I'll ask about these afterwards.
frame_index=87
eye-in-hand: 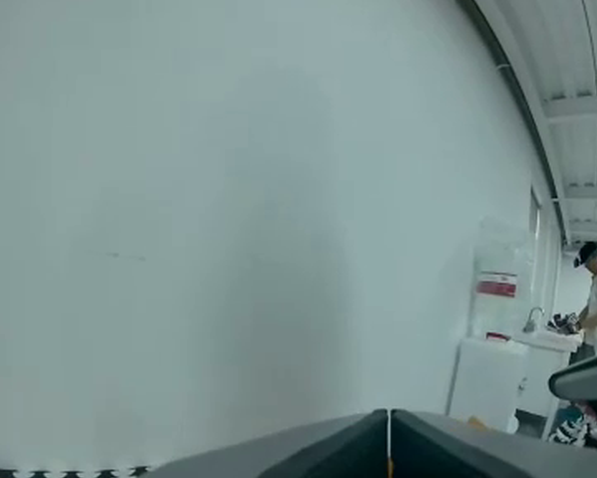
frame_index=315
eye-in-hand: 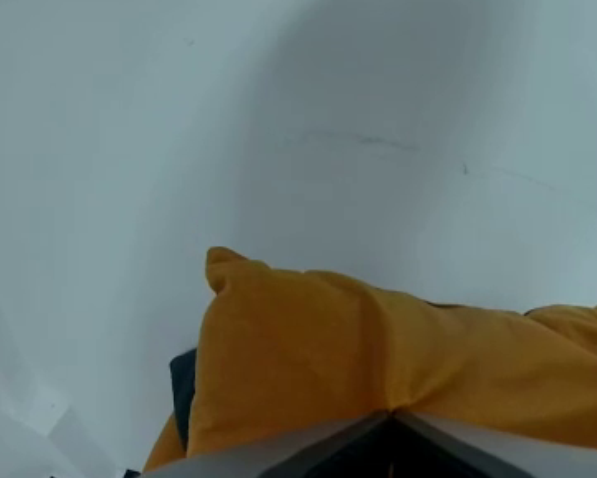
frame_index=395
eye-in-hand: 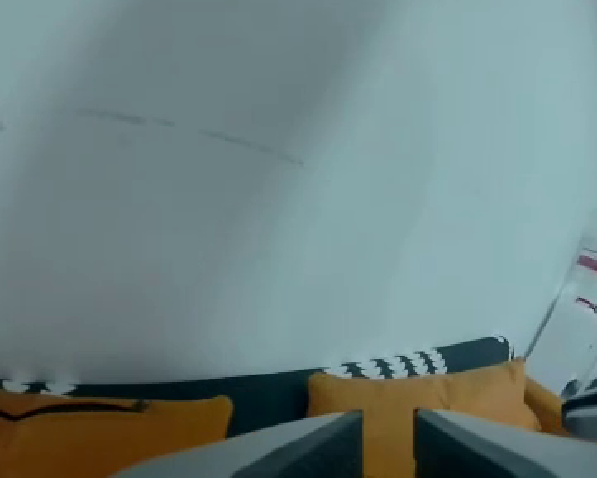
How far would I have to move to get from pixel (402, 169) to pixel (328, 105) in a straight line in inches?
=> 5.6 inches.
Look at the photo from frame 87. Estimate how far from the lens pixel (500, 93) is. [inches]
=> 50.8 inches.
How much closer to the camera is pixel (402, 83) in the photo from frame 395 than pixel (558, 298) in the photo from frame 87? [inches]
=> 109.9 inches.
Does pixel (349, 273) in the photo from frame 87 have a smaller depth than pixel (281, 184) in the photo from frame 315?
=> Nope.
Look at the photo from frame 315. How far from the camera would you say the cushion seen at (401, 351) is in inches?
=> 4.4 inches.
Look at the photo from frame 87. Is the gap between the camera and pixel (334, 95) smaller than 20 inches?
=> Nope.
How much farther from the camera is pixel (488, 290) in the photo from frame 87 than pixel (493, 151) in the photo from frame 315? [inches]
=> 23.3 inches.
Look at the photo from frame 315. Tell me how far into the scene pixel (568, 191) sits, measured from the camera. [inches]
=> 9.7 inches.
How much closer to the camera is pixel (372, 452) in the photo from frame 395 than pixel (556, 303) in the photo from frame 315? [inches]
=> 1.6 inches.
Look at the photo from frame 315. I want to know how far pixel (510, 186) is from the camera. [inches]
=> 10.5 inches.
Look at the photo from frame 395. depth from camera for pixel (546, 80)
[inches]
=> 15.7 inches.
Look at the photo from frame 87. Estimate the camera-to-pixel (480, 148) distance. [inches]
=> 41.1 inches.
